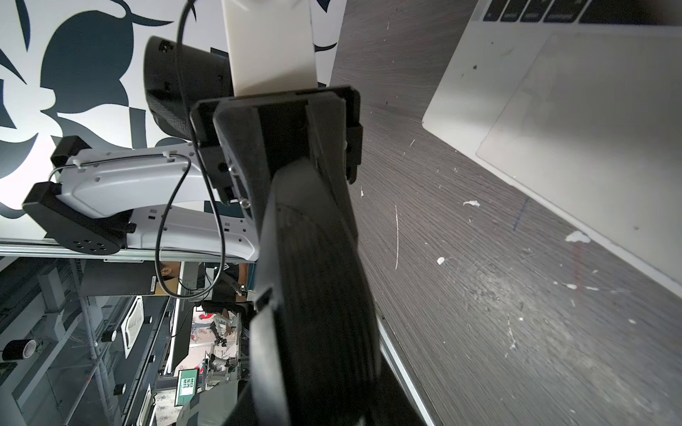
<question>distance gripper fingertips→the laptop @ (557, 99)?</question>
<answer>203 millimetres</answer>
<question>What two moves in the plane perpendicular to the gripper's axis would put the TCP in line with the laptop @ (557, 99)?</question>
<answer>right by 150 millimetres, up by 81 millimetres</answer>
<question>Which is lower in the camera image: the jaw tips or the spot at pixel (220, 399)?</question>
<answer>the spot at pixel (220, 399)</answer>
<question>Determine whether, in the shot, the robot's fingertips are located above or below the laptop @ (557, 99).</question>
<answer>below</answer>
